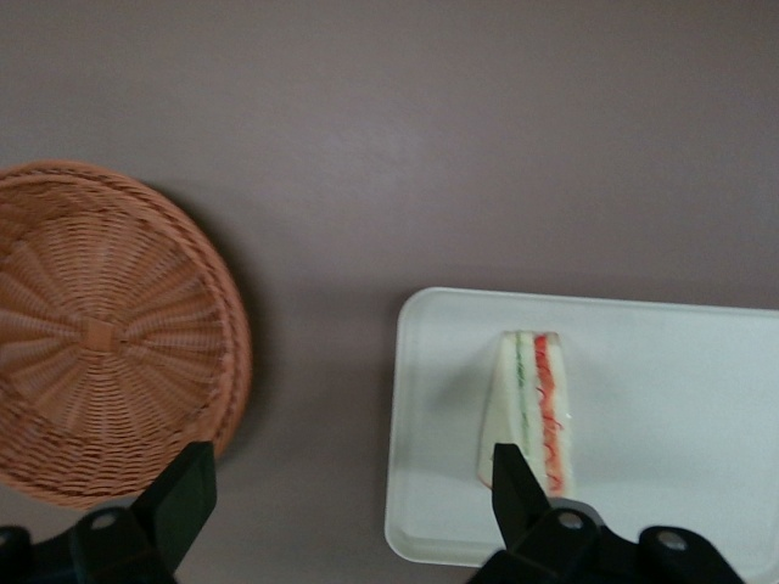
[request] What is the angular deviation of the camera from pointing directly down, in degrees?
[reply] ~9°.
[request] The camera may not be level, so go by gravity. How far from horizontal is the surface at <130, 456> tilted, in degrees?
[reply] ~53°.
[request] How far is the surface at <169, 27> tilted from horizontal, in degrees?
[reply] ~0°.
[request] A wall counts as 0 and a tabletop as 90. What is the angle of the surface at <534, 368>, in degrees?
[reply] ~36°.
